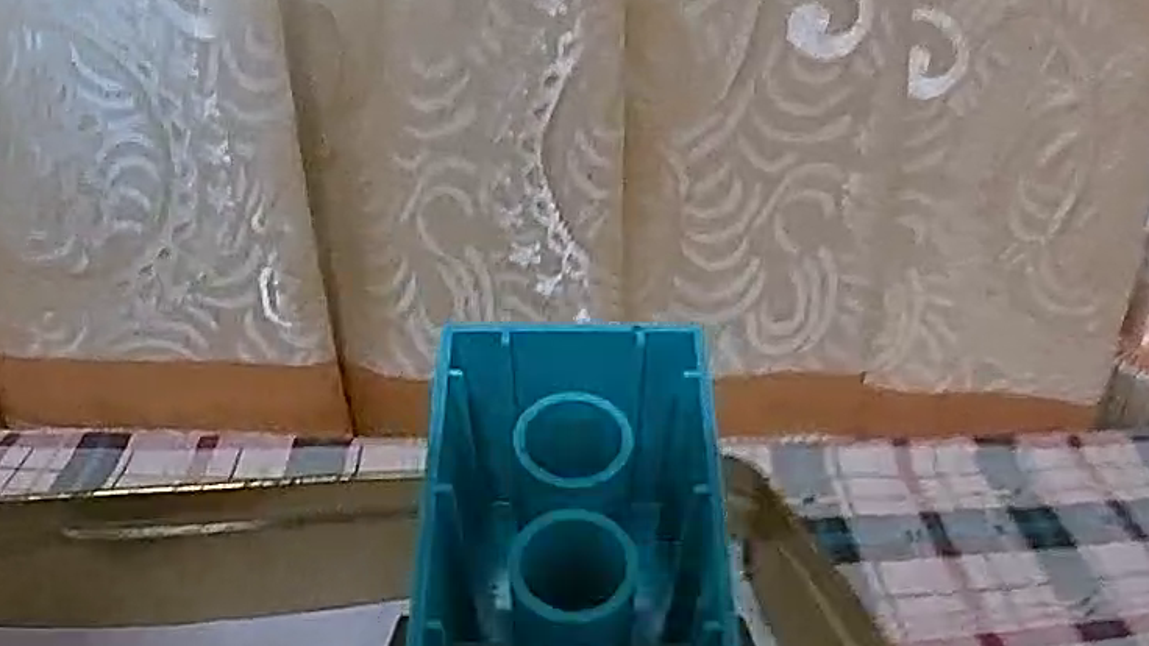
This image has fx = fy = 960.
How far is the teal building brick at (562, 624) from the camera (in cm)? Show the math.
True size ≈ 3.2 cm
Endpoints: (405, 624), (742, 624)
Apparent size = 742 − 405 = 337 px
Depth = focal length × true size ÷ apparent size = 960 × 3.2 ÷ 337 = 9.1 cm
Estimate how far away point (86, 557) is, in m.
0.225
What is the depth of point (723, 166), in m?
0.290
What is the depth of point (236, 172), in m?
0.282
